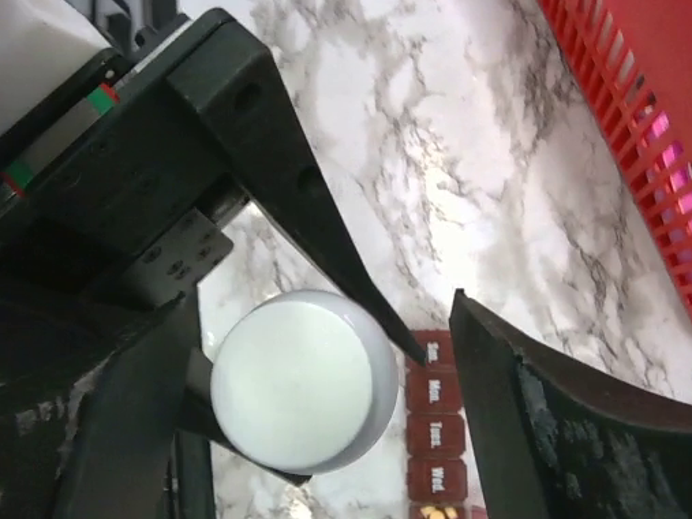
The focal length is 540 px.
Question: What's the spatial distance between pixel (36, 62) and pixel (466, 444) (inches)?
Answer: ~13.5in

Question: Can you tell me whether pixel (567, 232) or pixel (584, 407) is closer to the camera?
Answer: Pixel (584, 407) is closer.

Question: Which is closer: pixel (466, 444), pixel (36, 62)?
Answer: It looks like pixel (36, 62) is nearer.

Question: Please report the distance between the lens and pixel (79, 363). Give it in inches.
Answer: It's about 3.9in away.

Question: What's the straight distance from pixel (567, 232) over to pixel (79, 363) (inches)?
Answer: Best guess: 14.8in.

